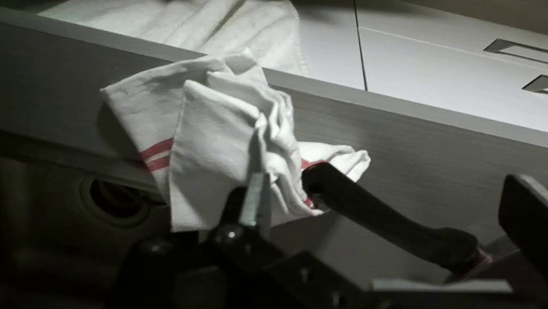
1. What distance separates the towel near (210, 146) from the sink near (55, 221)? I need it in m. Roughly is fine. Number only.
0.53
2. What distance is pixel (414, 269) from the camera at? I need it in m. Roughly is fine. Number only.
0.45
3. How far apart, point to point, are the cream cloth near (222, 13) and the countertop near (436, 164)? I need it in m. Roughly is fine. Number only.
0.34
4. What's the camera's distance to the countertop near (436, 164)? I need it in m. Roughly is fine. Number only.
0.38
